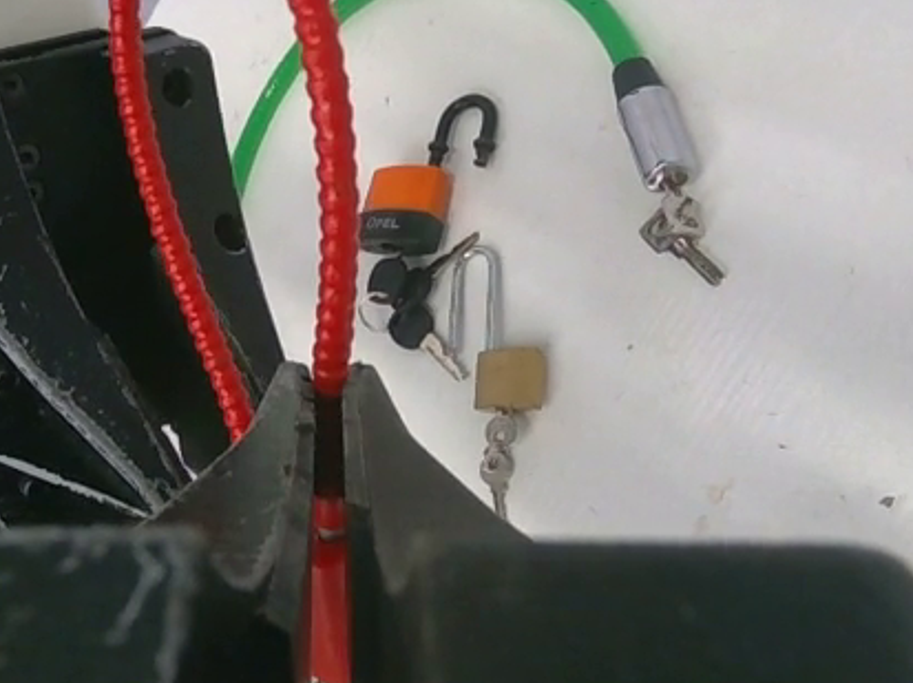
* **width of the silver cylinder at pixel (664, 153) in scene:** 2.2cm
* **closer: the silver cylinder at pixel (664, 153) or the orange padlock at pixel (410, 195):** the silver cylinder
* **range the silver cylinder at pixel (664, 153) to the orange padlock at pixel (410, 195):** 12.4cm
